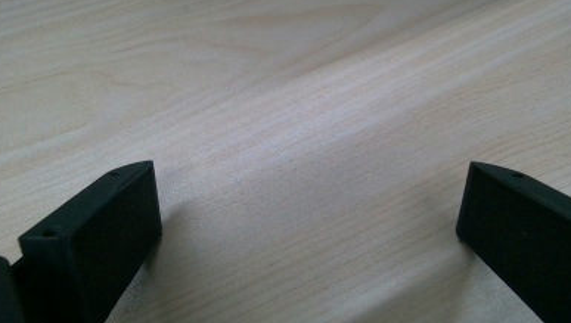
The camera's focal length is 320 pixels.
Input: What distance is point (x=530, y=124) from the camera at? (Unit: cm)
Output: 15.7 cm or so.
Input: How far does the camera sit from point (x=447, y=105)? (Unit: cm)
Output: Its depth is about 16.2 cm.
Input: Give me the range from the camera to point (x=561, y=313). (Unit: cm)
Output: It's roughly 7.2 cm from the lens.
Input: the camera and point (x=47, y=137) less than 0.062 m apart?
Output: No.
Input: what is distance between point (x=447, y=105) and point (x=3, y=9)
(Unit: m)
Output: Approximately 0.264 m.
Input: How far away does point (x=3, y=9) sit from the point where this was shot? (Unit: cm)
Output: That's 19.0 cm.
